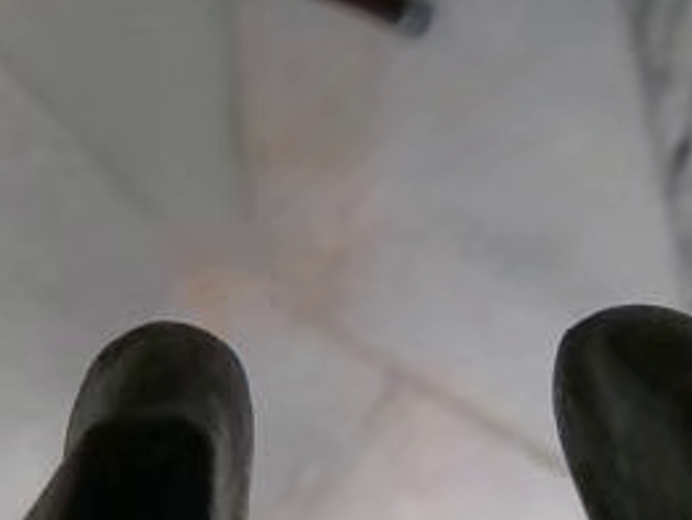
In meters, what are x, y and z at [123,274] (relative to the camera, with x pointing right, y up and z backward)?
(-0.133, -0.009, -0.635)

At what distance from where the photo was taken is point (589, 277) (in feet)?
2.199

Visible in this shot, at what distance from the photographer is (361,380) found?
0.645m

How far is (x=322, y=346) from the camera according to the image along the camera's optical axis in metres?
0.645

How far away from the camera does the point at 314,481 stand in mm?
633

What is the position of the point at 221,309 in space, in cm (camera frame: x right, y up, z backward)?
(-7.5, -3.0, -64.0)

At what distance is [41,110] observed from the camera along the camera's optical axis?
64.4 centimetres

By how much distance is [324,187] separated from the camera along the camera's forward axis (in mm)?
659

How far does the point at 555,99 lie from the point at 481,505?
0.831 feet

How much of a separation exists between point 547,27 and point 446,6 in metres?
0.064

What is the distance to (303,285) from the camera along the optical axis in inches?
25.54

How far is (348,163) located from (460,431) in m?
0.175

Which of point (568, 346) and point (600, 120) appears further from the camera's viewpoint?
point (600, 120)

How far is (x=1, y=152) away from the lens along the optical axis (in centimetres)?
63.7

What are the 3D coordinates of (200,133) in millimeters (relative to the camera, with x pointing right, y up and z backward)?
(-89, 75, -654)

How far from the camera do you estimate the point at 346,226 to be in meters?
0.657

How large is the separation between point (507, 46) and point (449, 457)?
10.08 inches

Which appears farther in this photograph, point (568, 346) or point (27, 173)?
point (27, 173)

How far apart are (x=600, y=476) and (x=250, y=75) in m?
0.592

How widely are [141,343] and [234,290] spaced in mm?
545
